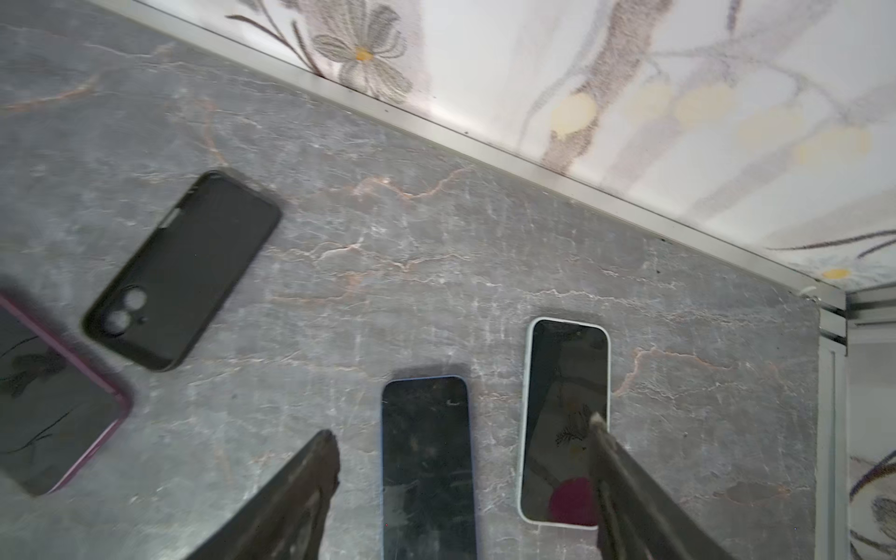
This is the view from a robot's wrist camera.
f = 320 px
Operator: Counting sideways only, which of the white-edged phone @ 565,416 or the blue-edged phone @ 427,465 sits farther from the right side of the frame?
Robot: The blue-edged phone.
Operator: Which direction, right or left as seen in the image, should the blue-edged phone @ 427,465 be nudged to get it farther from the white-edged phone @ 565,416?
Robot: Left.
